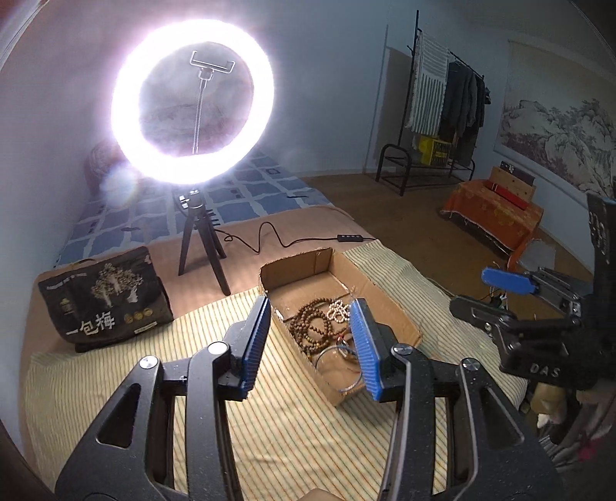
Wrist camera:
- point (x=474, y=221) depth value: 136.8 cm
- point (x=370, y=329) depth value: 9.1 cm
- point (x=295, y=137) depth value: 172.3 cm
- point (x=246, y=60) depth value: 27.5 cm
- point (x=404, y=320) depth value: 34.6 cm
- point (x=273, y=426) depth value: 24.1 cm
- point (x=322, y=363) z distance from camera: 32.3 cm
- real distance point (x=273, y=426) to point (x=370, y=329): 26.3 cm
